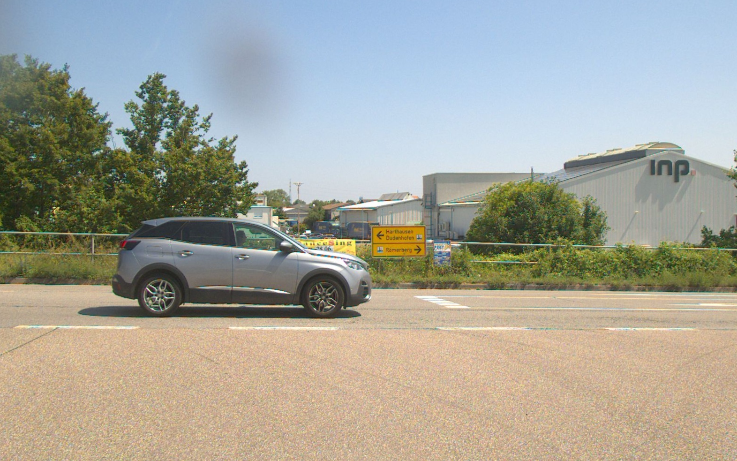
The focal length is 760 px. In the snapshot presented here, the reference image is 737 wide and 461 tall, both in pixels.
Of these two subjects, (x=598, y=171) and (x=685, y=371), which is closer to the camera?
(x=685, y=371)

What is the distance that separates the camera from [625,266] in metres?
26.2

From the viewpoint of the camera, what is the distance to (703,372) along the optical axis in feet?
27.2

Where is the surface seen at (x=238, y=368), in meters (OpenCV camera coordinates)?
(-1.38, 1.39, 8.08)

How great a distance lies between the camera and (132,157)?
26.3 m

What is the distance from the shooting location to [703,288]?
23711 millimetres

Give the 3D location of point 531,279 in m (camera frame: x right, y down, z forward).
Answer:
(4.95, 1.41, 22.85)

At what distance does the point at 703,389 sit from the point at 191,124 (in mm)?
24311

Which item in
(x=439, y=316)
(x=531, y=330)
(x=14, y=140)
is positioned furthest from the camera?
(x=14, y=140)

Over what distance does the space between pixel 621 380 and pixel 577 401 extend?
1341mm

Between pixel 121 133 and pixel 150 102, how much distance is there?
184 cm

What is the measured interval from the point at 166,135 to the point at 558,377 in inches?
915

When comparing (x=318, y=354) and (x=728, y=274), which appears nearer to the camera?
(x=318, y=354)

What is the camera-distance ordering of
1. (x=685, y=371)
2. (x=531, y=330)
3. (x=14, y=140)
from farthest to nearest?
1. (x=14, y=140)
2. (x=531, y=330)
3. (x=685, y=371)

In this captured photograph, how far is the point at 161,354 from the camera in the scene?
876cm

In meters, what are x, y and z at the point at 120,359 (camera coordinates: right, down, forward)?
(-2.71, 1.34, 8.35)

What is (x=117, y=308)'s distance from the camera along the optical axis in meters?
12.3

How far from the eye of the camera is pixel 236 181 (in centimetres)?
2761

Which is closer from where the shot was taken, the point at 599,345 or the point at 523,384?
the point at 523,384

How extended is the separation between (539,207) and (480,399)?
1260 inches

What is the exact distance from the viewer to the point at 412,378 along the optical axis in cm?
761

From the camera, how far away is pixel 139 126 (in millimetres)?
28037

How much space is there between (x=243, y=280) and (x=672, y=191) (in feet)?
185
